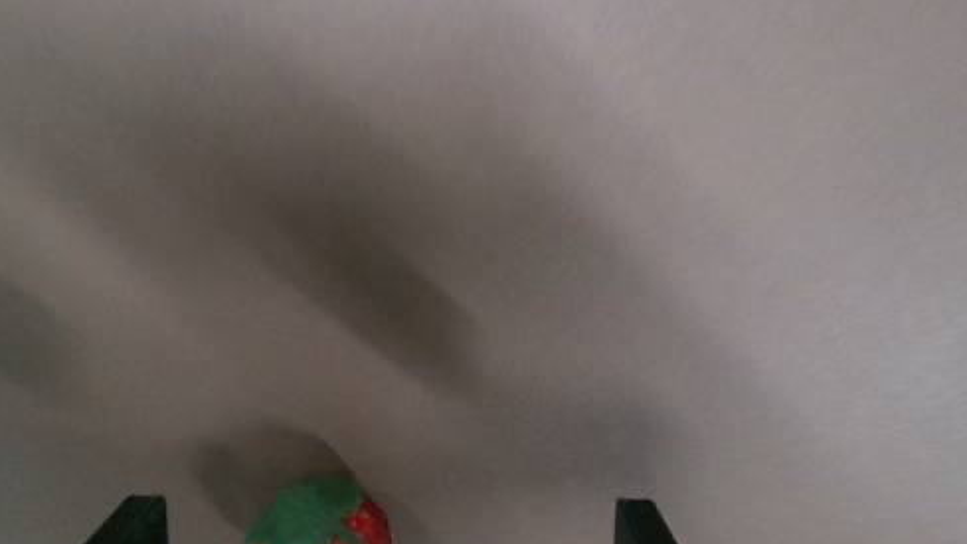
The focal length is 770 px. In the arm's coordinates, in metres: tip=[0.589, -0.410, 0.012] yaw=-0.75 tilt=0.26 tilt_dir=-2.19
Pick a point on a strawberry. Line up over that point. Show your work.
Strawberry: at (319, 543)
Going straight down, the gripper lands at: (393, 487)
Error right in the picture ~ -0.015 m
Error up in the picture ~ -0.002 m
Picture right, in the arm's axes = (cos(yaw), sin(yaw)) = (cos(-0.75), sin(-0.75)) = (0.732, -0.682)
Picture up, in the arm's axes = (-sin(yaw), cos(yaw)) = (0.682, 0.732)
Move = error right * picture right + error up * picture up = -0.015 * (0.732, -0.682) + (-0.002) * (0.682, 0.732) = (-0.012, 0.009) m
Goal = tip + move = (0.589, -0.410) + (-0.012, 0.009) = (0.577, -0.401) m
Length of the move = sqrt((-0.012)**2 + 0.009**2) = 0.015 m
Lined up to begin with (within 0.02 m)? 0.015 < 0.02, so yes
